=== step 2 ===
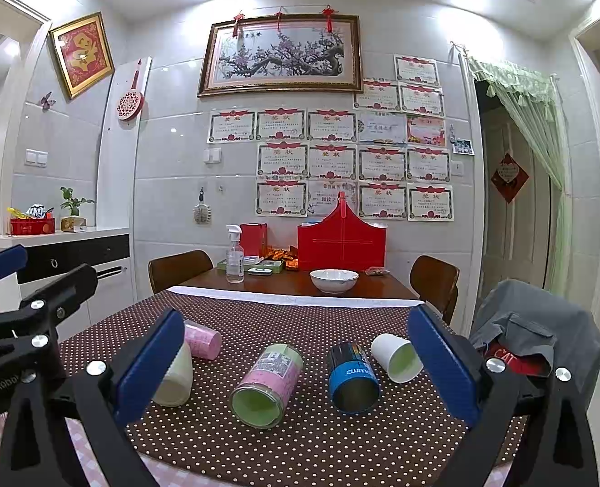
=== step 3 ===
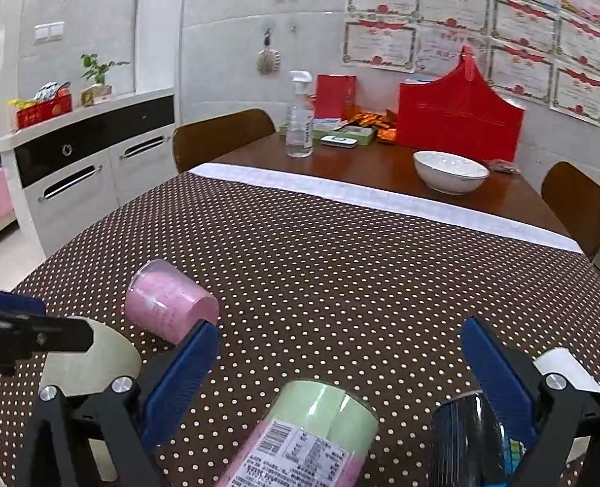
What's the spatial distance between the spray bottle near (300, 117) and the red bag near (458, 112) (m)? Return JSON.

{"result_m": 0.49}

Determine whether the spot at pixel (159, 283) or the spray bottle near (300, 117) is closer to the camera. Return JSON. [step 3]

{"result": "spot at pixel (159, 283)"}

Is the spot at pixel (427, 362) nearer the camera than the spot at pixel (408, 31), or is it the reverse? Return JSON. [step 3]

{"result": "spot at pixel (427, 362)"}

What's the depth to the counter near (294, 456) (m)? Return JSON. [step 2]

{"result_m": 0.25}

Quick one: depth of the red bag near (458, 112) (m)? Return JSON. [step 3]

{"result_m": 0.78}

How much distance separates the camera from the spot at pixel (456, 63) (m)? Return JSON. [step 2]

{"result_m": 1.29}

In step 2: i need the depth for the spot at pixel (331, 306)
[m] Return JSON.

{"result_m": 0.79}

